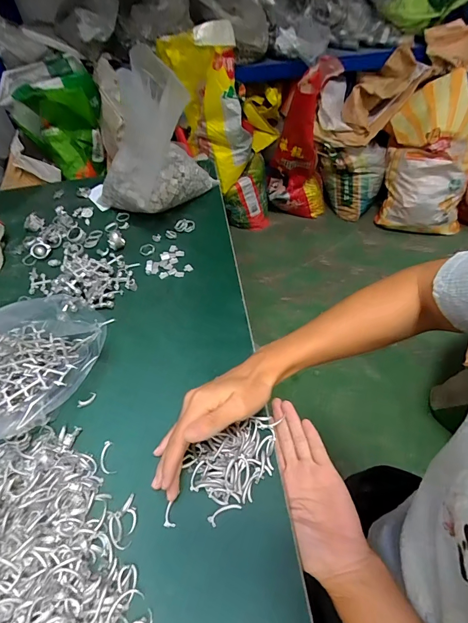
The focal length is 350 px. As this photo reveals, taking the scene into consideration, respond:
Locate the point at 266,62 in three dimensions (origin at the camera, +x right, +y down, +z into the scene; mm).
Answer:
(127, -988, 1404)

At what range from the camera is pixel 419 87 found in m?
1.44

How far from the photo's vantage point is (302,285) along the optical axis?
4.774 feet

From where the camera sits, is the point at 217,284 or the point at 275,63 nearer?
the point at 217,284

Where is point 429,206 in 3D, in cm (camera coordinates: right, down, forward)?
(83.5, -45.1, 151.9)

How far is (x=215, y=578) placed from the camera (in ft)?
0.95

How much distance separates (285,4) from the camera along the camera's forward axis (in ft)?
4.33

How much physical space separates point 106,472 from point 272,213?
1531 millimetres

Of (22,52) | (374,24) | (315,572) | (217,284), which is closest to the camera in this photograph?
(315,572)

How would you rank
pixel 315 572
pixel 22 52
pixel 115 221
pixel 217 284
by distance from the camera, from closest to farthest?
pixel 315 572 → pixel 217 284 → pixel 115 221 → pixel 22 52

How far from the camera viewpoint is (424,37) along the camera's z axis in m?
1.46

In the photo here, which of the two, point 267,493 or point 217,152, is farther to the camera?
point 217,152

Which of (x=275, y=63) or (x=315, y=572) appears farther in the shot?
(x=275, y=63)

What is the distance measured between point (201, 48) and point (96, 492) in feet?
4.32

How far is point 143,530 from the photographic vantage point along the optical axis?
315 millimetres

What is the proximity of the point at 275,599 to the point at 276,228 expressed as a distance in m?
1.52

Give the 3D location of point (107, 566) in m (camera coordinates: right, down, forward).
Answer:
(-0.106, 0.213, 0.296)

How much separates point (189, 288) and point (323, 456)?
268 millimetres

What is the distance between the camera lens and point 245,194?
1555 millimetres

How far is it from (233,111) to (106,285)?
108.0cm

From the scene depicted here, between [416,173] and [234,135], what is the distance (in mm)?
785

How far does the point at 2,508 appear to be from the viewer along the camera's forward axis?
318 mm

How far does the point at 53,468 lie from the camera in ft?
1.12
